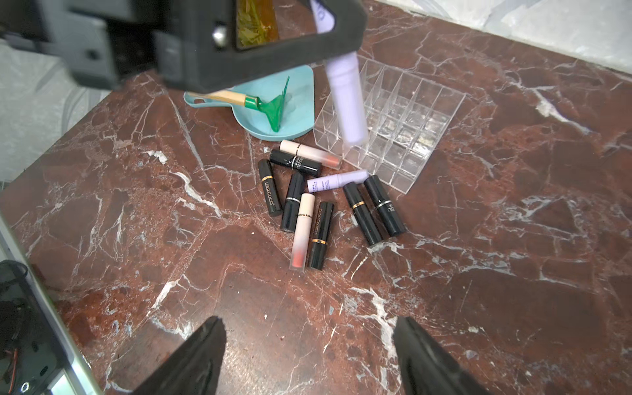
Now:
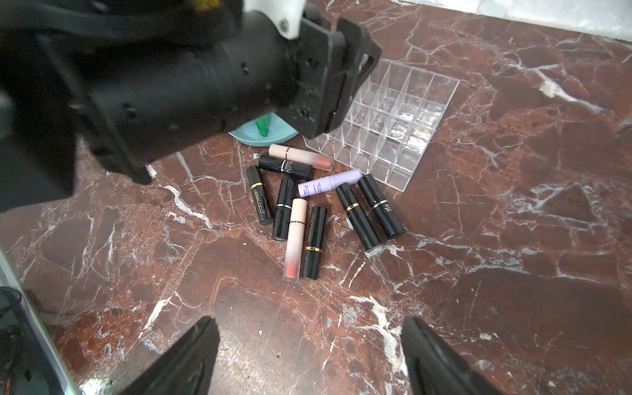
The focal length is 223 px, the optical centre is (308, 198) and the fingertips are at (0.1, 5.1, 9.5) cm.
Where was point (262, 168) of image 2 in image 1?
[273, 162]
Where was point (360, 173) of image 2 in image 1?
[366, 174]
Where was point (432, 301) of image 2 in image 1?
[426, 296]
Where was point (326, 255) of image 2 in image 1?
[330, 249]
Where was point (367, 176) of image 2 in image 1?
[373, 177]
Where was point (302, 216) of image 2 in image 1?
[310, 210]
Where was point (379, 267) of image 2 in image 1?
[379, 262]
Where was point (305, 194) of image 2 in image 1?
[314, 189]
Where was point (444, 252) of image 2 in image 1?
[440, 252]
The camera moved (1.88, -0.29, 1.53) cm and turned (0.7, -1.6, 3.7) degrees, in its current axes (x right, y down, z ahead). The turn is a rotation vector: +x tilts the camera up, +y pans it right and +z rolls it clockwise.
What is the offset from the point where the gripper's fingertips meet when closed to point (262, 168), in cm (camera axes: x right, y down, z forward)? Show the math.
In image 1: (273, 162)
Lens distortion: small
With the camera's turn undone = (273, 162) rotated by (-0.7, 1.6, -3.7) degrees = (277, 167)
Disparity in x = 277 − 262 = 15 px
Pixels from centre = 277 − 308 = -31 px
Depth = (focal length × move right − pixels from centre × move ahead) ÷ disparity = (223 × 1.88 − (-31) × 1.53) ÷ 15 = (419.24 − (-47.43)) ÷ 15 = 466.67 ÷ 15 = 31.1 cm
Right of the camera ≈ -6.4 cm
Down from the camera ≈ -4.0 cm
From the fingertips = (right, down, depth) − fingertips = (-6.4, -4.0, 31.1) − (0.1, 5.1, 9.5) = (-6.5, -9.1, 21.6) cm
Between the fingers? no
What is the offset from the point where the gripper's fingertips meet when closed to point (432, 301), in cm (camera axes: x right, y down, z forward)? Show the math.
In image 1: (426, 296)
Lens distortion: small
With the camera's turn undone = (426, 296) rotated by (-0.7, 1.6, -3.7) degrees = (441, 293)
Disparity in x = 441 − 432 = 9 px, too small to triangulate
Depth by eye ≈ 22.6 cm
Right of the camera ≈ 12.6 cm
Down from the camera ≈ 9.7 cm
From the fingertips = (right, down, depth) − fingertips = (12.6, 9.7, 22.6) − (0.1, 5.1, 9.5) = (12.5, 4.6, 13.1) cm
Between the fingers? no
